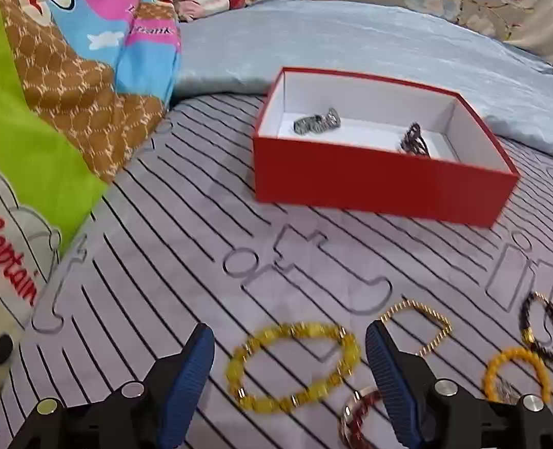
As for the surface at column 210, row 260 and the surface at column 180, row 448, the farther away is the surface at column 210, row 260.
Measured point to point, the surface at column 490, row 134 and the surface at column 372, row 431 are 29.0 centimetres apart.
The surface at column 72, row 323 and the surface at column 210, row 260 sit about 11.7 centimetres from each other.
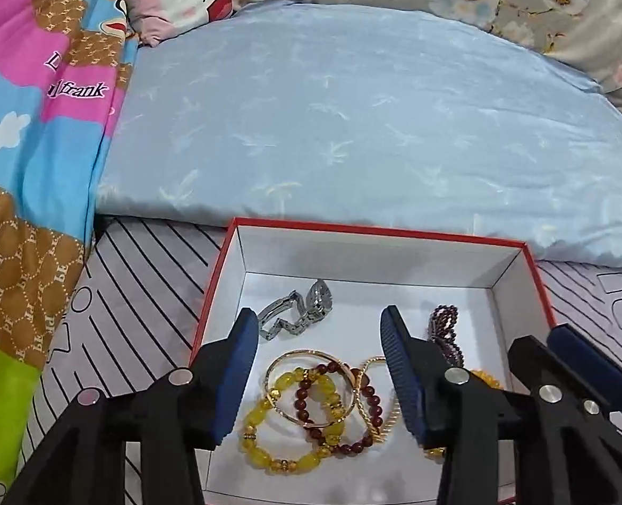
As for the surface at column 433, row 370 and the surface at column 374, row 446, the farther away is the surface at column 374, row 446.
Measured point to point, the surface at column 117, row 410 and the surface at column 560, row 114 are 78.5 centimetres apart.
The surface at column 125, row 0 and the surface at column 229, row 169 sit about 58.0 centimetres from each other.
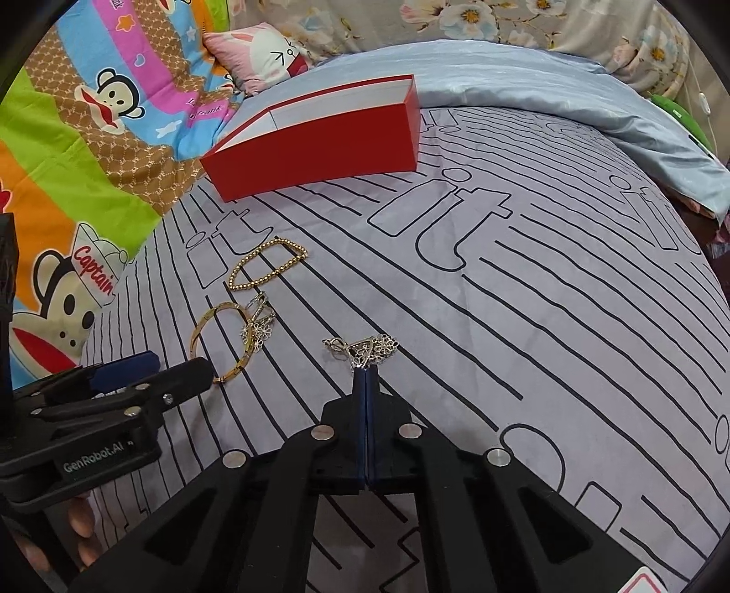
As for the surface at column 547, row 320 and the surface at column 321, row 501, the farther away is the surface at column 547, row 320.
Measured point to point, the surface at column 247, row 414 and the surface at column 376, row 294 are 10.0 centimetres apart.
The surface at column 321, row 501 and the surface at column 316, row 191 sit about 24.2 centimetres from each other.
